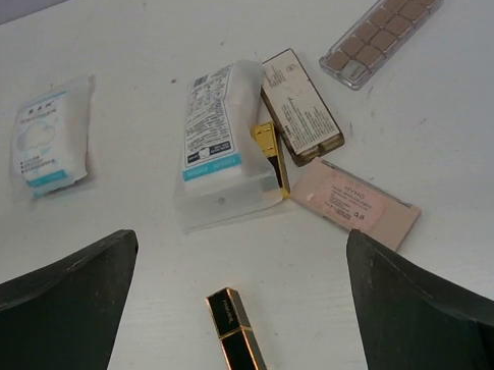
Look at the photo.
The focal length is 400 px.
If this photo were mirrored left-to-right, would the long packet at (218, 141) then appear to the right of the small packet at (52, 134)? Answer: No
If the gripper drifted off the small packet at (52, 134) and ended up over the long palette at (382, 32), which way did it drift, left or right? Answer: Right
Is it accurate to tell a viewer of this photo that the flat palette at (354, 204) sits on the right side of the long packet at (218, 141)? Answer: Yes
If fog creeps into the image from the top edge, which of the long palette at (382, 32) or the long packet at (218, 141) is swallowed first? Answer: The long palette
